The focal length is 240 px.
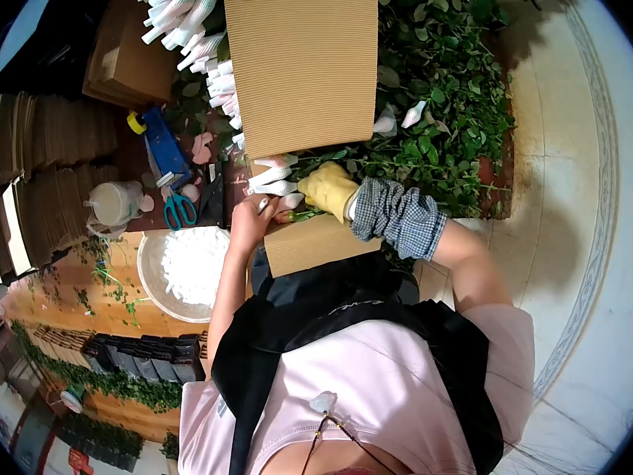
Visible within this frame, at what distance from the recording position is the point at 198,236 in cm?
114.1

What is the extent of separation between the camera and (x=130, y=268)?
4.345ft

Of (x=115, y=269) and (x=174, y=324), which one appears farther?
(x=174, y=324)

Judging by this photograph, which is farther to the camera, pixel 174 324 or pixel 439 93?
pixel 174 324

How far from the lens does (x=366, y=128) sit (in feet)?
1.225

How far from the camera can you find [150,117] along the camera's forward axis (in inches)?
16.35

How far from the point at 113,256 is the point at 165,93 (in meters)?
1.440

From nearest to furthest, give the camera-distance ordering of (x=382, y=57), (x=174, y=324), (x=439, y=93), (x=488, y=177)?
(x=382, y=57), (x=439, y=93), (x=488, y=177), (x=174, y=324)

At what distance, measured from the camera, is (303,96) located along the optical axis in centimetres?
31.0

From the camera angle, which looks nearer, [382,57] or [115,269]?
[382,57]

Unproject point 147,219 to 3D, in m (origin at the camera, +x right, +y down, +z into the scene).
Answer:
(-0.425, -0.044, 0.505)

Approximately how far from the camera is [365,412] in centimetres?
16.6

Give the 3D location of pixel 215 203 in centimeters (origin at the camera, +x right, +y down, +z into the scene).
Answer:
(-22.7, -7.7, 51.2)

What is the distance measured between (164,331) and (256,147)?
1.782 metres

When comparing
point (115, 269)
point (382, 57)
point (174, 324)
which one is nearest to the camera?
point (382, 57)

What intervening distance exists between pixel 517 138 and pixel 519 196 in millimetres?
249

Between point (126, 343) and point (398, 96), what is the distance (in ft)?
6.977

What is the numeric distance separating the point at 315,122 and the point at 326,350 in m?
0.316

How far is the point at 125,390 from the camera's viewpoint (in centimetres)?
136.6

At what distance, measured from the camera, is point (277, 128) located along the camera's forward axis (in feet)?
1.107

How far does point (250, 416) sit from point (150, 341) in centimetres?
182.7

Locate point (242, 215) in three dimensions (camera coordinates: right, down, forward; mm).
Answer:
(-133, -40, 420)

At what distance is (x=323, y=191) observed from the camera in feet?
1.367
